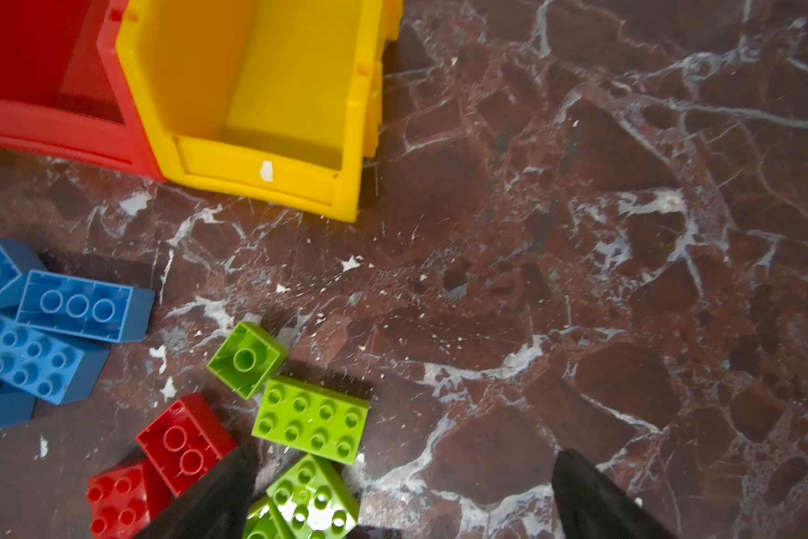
From the camera's view, does the lime green lego brick at (x=309, y=418) sit to the right or to the left of the red lego at (x=184, y=441)?
[A] right
[B] left
Answer: A
To be centred horizontally in the shot, must the small green brick at (x=250, y=355) move to the right or to the left?
[A] right
[B] left
Answer: A
which way does the red lego at (x=184, y=441) move in the image to get to the small green brick at (x=250, y=355), up or down?
[A] up
[B] down
Answer: A
